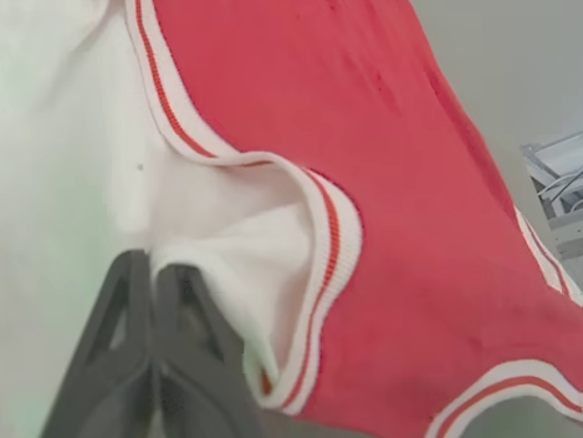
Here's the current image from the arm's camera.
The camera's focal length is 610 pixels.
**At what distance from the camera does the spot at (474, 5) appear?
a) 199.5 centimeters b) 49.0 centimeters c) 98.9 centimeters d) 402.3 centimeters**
c

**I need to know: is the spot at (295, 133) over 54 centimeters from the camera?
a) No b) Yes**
a

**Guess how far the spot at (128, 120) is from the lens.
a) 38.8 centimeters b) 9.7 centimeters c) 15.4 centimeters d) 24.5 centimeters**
c

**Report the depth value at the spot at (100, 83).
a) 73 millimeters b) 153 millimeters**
b

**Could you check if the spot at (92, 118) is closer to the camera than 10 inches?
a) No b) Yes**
b

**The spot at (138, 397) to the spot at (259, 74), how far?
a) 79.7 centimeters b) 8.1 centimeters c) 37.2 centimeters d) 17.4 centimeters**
d

